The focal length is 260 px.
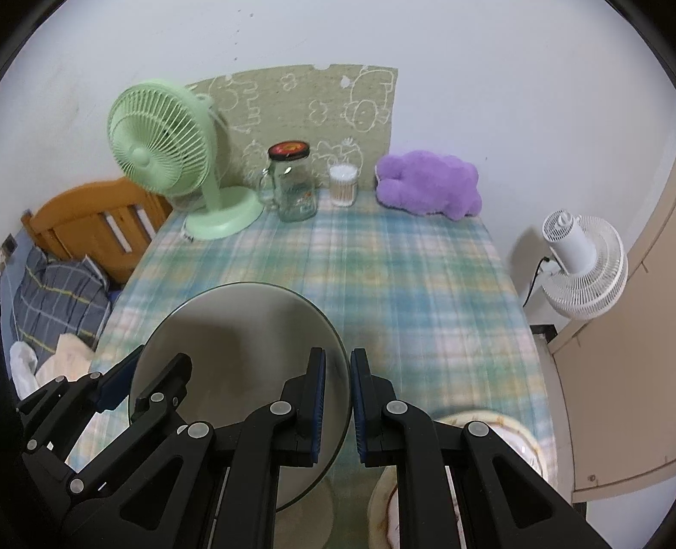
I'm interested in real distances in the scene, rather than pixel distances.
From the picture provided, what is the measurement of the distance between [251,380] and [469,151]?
0.581 m

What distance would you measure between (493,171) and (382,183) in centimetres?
28.1

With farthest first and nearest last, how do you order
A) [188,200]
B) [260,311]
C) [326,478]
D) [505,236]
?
[505,236]
[188,200]
[326,478]
[260,311]

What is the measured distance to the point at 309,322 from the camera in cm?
13.0

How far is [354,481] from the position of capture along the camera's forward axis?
212mm

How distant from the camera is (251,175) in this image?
0.552 meters

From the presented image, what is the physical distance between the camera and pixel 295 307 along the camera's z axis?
134 mm

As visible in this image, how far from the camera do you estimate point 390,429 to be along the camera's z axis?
0.229 feet

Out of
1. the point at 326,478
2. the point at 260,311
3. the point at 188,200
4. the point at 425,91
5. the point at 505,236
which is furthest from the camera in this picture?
the point at 505,236

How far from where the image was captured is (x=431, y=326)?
0.339 m

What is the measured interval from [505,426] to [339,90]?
1.872 feet

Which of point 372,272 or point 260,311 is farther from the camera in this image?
point 372,272

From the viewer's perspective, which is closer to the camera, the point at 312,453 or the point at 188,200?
the point at 312,453

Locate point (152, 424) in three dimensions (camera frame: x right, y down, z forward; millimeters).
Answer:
(-75, 59, 74)

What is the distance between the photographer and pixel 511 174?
19.76 inches

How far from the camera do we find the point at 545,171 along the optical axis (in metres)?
0.472

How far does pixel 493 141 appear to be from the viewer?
45.1 centimetres

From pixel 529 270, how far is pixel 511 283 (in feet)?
1.629

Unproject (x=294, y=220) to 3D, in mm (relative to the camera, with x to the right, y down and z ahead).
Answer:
(-80, -101, 480)

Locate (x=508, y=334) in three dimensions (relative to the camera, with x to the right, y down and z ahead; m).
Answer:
(0.252, 0.085, 0.325)

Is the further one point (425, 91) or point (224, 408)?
point (425, 91)

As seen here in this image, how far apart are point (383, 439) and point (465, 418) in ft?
0.704

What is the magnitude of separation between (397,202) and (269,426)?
483 millimetres
